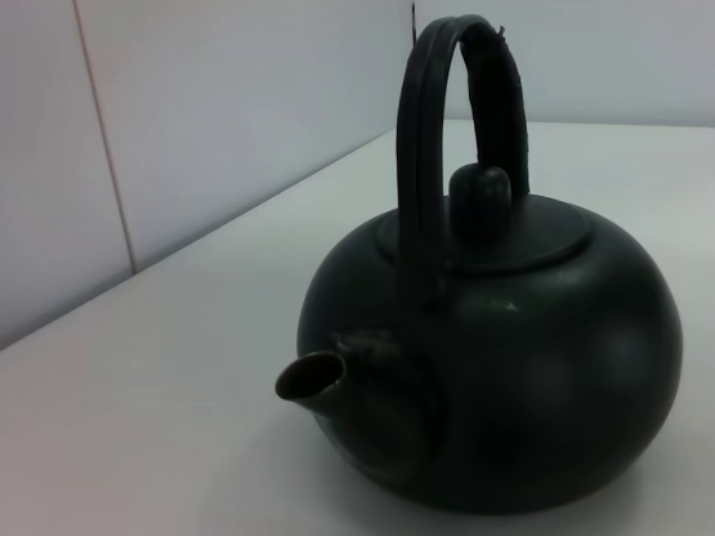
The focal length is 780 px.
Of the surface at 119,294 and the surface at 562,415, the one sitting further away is the surface at 119,294.
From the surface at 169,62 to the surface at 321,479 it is 32.0 cm.
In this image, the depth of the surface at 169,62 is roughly 50.8 cm.
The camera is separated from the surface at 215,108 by 55.2 cm.
